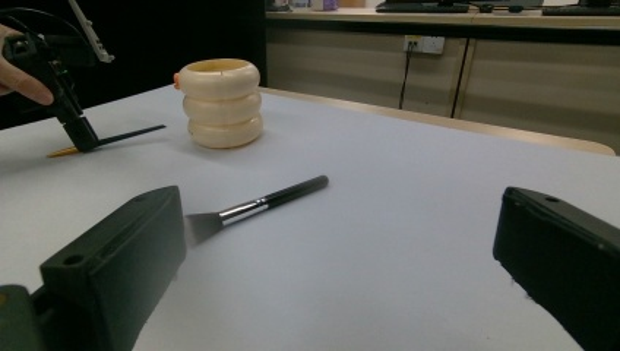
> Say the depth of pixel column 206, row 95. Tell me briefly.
Somewhere near 37.5 cm.
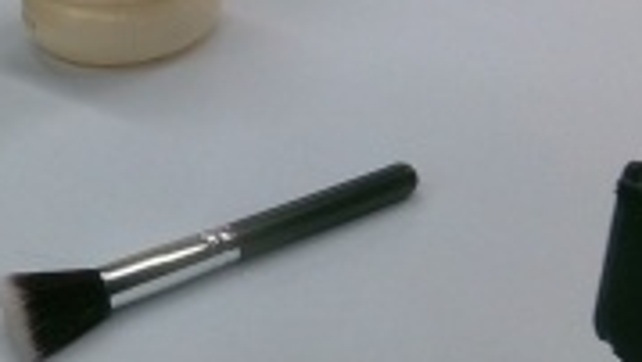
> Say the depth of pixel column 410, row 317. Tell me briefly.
Somewhere near 24.1 cm.
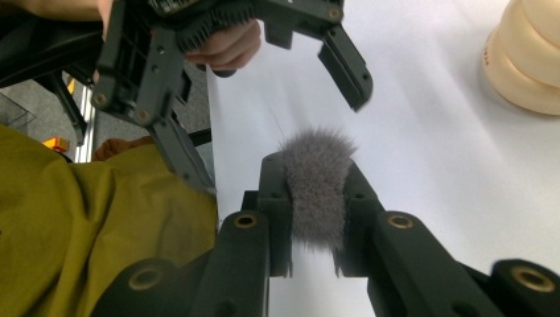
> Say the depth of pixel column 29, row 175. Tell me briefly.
Somewhere near 32.0 cm.
